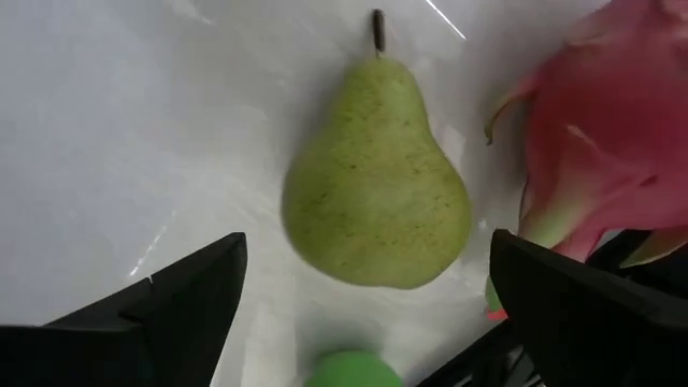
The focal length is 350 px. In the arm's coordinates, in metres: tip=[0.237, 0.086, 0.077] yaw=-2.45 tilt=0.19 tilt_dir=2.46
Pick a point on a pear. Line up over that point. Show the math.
Pear: at (376, 204)
Where the gripper would land: (369, 219)
Gap right in the picture ≈ 0.003 m
Gap up in the picture ≈ 0.004 m
Picture right, in the arm's axes = (cos(yaw), sin(yaw)) = (cos(-2.45), sin(-2.45)) = (-0.770, -0.638)
Picture up, in the arm's axes = (-sin(yaw), cos(yaw)) = (0.638, -0.770)
Move = gap right × picture right + gap up × picture up = 0.003 × (-0.770, -0.638) + 0.004 × (0.638, -0.770) = (0.000, -0.005) m
New position = tip + move = (0.237, 0.086) + (0.000, -0.005) = (0.237, 0.081) m
Length of the move = √(0.000² + (-0.005)²) = 0.005 m
Already lined up (within 0.02 m)? 0.005 < 0.02, so yes
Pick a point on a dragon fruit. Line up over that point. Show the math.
Dragon fruit: at (605, 91)
Where the gripper would land: (369, 219)
Gap right in the picture ≈ 0.086 m
Gap up in the picture ≈ 0.039 m
Picture right, in the arm's axes = (cos(yaw), sin(yaw)) = (cos(-2.45), sin(-2.45)) = (-0.770, -0.638)
Picture up, in the arm's axes = (-sin(yaw), cos(yaw)) = (0.638, -0.770)
Move = gap right × picture right + gap up × picture up = 0.086 × (-0.770, -0.638) + 0.039 × (0.638, -0.770) = (-0.041, -0.085) m
New position = tip + move = (0.237, 0.086) + (-0.041, -0.085) = (0.196, 0.001) m
Length of the move = √((-0.041)² + (-0.085)²) = 0.094 m
Already lined up (within 0.02 m)? 0.094 ≥ 0.02, so no
